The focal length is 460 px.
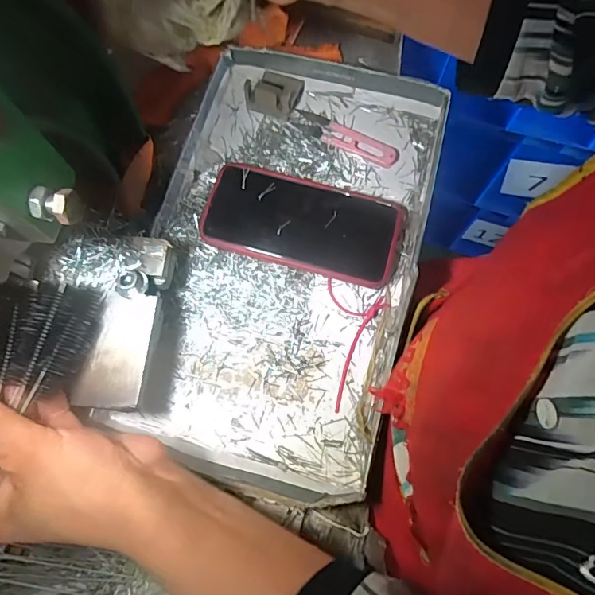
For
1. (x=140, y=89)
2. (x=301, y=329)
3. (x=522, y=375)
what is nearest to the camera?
(x=522, y=375)

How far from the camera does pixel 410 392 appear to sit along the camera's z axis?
307 mm

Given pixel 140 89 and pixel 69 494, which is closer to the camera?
pixel 69 494

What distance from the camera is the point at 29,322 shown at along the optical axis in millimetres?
278

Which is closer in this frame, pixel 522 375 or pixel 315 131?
pixel 522 375

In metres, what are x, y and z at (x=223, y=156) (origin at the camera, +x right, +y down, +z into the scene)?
(-0.068, -0.130, 0.419)

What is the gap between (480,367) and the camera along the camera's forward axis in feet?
0.806

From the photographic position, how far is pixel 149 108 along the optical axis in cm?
42.6

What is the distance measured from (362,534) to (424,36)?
349 millimetres

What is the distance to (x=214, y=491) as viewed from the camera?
0.261 m

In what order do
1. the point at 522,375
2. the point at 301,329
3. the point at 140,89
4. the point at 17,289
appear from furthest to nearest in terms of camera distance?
the point at 140,89
the point at 301,329
the point at 17,289
the point at 522,375

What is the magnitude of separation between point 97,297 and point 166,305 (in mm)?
72

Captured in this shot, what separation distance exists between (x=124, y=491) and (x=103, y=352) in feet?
0.335

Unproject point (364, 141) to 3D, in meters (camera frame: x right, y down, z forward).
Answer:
(0.062, -0.143, 0.420)

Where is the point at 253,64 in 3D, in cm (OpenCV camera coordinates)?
(-4.2, -22.0, 43.0)

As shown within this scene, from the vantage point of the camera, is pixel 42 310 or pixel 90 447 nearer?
pixel 90 447

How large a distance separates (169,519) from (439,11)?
33.2cm

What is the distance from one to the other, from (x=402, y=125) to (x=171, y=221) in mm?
230

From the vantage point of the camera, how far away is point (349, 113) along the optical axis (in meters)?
0.431

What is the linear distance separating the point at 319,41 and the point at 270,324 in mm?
288

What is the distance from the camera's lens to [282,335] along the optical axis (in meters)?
0.371

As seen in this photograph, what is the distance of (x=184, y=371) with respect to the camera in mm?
361

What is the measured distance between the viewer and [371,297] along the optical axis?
1.249 feet
